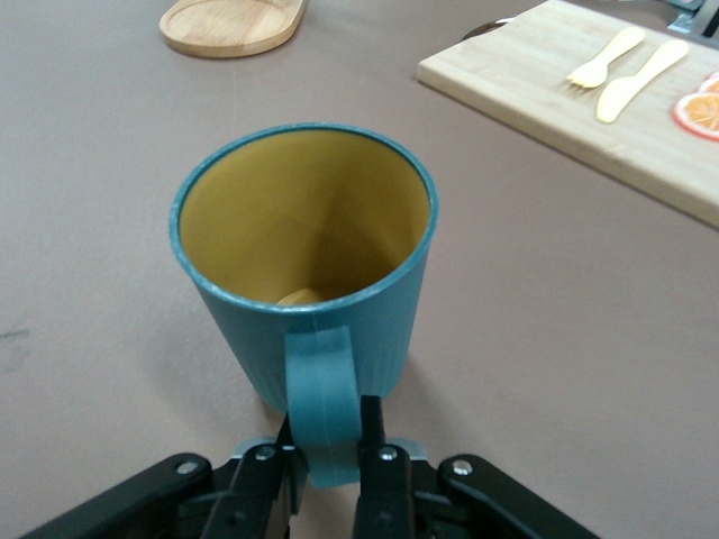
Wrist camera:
the cup handle width	1.9 cm.
viewer distance to the cup handle	11.3 cm.
